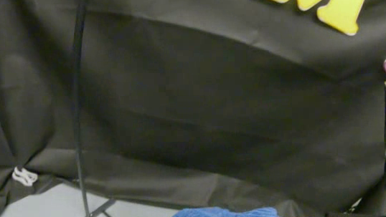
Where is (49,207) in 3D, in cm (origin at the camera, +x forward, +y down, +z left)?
(71.6, 43.4, 59.2)

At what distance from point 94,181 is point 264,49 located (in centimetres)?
81.9

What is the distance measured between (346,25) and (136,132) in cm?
75.2

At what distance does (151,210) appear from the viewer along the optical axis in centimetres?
86.2

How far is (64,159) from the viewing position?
2.635 feet

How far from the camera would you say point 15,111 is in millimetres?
648

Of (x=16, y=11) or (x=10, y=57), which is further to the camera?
(x=10, y=57)

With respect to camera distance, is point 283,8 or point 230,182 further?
point 230,182

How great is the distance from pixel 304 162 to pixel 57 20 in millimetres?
973

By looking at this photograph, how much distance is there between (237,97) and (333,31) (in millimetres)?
362

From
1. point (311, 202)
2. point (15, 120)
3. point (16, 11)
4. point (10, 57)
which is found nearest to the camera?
point (16, 11)

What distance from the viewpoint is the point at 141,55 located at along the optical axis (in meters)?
0.592

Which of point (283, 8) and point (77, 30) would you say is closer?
point (77, 30)

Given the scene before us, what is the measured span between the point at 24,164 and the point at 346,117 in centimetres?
124.7

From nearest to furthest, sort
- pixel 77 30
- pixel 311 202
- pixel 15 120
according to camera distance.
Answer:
pixel 77 30 → pixel 15 120 → pixel 311 202

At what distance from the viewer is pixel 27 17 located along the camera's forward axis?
483 millimetres

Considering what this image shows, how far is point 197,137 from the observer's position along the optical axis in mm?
741

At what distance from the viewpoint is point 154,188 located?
845 mm

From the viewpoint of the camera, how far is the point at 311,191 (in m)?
0.822

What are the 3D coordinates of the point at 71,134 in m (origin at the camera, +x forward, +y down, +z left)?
(0.787, 0.098, 0.465)

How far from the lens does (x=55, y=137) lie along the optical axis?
30.72 inches

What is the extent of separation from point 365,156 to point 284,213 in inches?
19.22

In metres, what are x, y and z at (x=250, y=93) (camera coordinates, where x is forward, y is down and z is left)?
(0.641, -0.053, -0.164)
